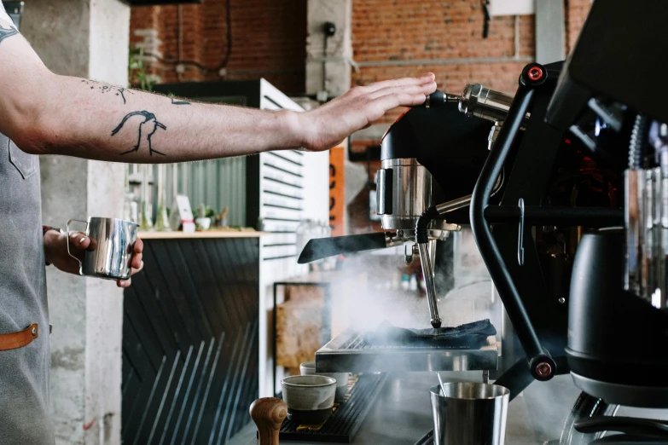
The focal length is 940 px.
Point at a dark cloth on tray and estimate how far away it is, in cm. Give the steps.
Location: (432, 336)
Edges: (364, 338), (496, 334)
Apparent span = √((496 − 364)² + (338 − 334)²) = 132 px
True span ≈ 17.6 cm
Depth = focal length × true span ÷ apparent span = 940 × 17.6 ÷ 132 = 125.3 cm
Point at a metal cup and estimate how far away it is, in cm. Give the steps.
Location: (107, 247)
Edges: (107, 218), (107, 279)
Apparent span = 279 − 218 = 61 px
True span ≈ 9.5 cm
Depth = focal length × true span ÷ apparent span = 940 × 9.5 ÷ 61 = 146.4 cm
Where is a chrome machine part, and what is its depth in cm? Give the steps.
Location: (429, 284)
Edges: (422, 243), (437, 327)
Apparent span = √((437 − 422)² + (327 − 243)²) = 85 px
True span ≈ 11.7 cm
Depth = focal length × true span ÷ apparent span = 940 × 11.7 ÷ 85 = 129.4 cm
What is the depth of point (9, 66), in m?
1.032
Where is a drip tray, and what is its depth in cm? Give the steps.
Location: (401, 356)
Edges: (316, 355), (496, 358)
Apparent span = √((496 − 316)² + (358 − 355)²) = 180 px
True span ≈ 23.5 cm
Depth = focal length × true span ÷ apparent span = 940 × 23.5 ÷ 180 = 122.7 cm
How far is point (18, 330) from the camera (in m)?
1.277
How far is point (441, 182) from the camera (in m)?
1.267
